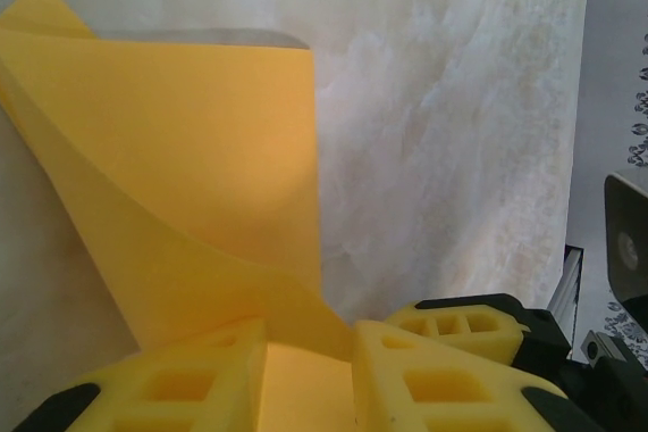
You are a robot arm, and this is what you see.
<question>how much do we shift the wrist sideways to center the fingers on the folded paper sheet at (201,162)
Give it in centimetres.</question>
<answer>left 2.4 centimetres</answer>
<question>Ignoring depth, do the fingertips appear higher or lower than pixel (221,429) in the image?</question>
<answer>higher</answer>
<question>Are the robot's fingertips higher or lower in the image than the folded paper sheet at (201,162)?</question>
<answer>lower</answer>
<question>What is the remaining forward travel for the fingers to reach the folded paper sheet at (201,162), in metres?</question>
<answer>about 0.019 metres</answer>
